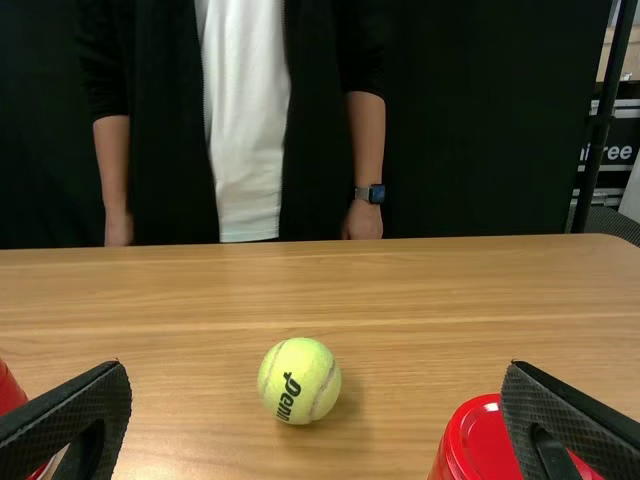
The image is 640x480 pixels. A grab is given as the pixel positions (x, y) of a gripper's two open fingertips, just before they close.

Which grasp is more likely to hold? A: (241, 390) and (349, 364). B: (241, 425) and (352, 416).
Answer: A

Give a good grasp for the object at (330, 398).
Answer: [[250, 384], [350, 383]]

